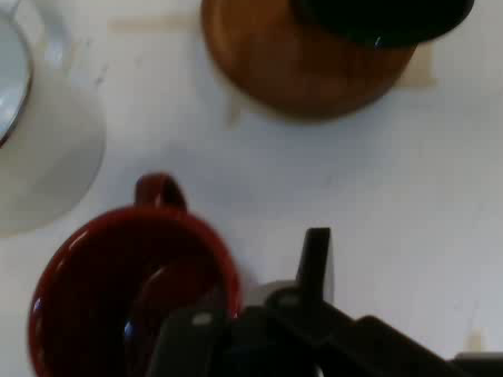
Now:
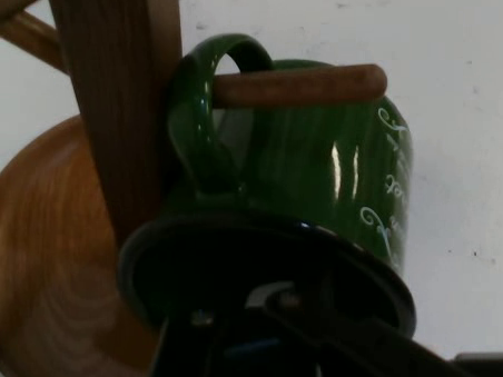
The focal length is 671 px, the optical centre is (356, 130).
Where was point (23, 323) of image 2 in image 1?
[248, 67]
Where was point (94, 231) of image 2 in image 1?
[273, 7]
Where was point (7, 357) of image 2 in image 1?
[245, 88]
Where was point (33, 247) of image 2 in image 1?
[240, 24]
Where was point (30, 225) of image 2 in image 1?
[233, 11]
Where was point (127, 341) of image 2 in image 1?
[312, 66]
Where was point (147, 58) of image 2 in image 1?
out of view
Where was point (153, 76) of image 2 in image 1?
out of view
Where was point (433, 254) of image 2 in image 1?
out of view
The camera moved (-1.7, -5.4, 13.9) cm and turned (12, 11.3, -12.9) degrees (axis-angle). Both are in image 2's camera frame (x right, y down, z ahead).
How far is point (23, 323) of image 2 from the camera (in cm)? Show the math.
Match in image 1: (248, 67)
Lens distortion: small
Corrected for the turn = (248, 67) rotated by (-12, -11.3, 12.9) degrees = (109, 168)
Parallax in y = 168 − 323 = -155 px
Pixels from centre = 168 − 130 = 38 px
Depth = (focal length × move down − pixels from centre × move ahead) / parallax = (671 × (-5.4) − 38 × 13.9) / (-155) = (-3623.4 − 528.2) / (-155) = -4151.6 / (-155) = 26.8 cm
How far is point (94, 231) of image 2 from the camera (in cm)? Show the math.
Match in image 1: (273, 7)
Lens distortion: small
Corrected for the turn = (273, 7) rotated by (-12, -11.3, 12.9) degrees = (152, 115)
Parallax in y = 115 − 231 = -116 px
Pixels from centre = 115 − 130 = -15 px
Depth = (focal length × move down − pixels from centre × move ahead) / parallax = (671 × (-5.4) − (-15) × 13.9) / (-116) = (-3623.4 − (-208.5)) / (-116) = -3414.9 / (-116) = 29.4 cm
